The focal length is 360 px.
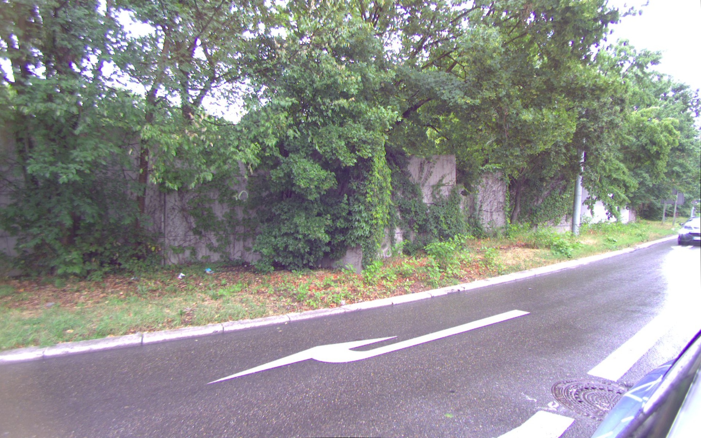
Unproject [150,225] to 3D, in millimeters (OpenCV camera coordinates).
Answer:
(-4657, 235, 8649)

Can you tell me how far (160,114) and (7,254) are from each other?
217 inches

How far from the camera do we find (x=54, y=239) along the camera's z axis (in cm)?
677

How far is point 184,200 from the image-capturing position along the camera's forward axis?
351 inches

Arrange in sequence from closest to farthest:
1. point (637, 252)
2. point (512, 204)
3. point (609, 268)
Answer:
1. point (609, 268)
2. point (637, 252)
3. point (512, 204)

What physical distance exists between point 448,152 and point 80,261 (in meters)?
11.9

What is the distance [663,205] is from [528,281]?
42.9 metres

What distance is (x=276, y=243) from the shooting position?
807 centimetres

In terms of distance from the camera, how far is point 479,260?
9.94m

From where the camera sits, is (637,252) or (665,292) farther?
(637,252)

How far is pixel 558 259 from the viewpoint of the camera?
1095 cm

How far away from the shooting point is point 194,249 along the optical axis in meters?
9.13

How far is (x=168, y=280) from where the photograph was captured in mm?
7066

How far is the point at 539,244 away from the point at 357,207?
8695 mm

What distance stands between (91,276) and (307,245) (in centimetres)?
421

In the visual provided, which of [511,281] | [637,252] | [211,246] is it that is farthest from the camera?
[637,252]

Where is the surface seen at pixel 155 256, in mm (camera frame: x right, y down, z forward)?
(-4297, 912, 8198)

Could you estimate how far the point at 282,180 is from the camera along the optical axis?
7.78m

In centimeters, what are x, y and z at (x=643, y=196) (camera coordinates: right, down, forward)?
(2417, -147, 2940)

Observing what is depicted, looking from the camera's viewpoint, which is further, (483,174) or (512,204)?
(512,204)

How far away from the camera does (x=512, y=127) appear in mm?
9887

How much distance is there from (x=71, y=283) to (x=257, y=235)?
3447 millimetres

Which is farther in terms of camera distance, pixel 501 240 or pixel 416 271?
pixel 501 240
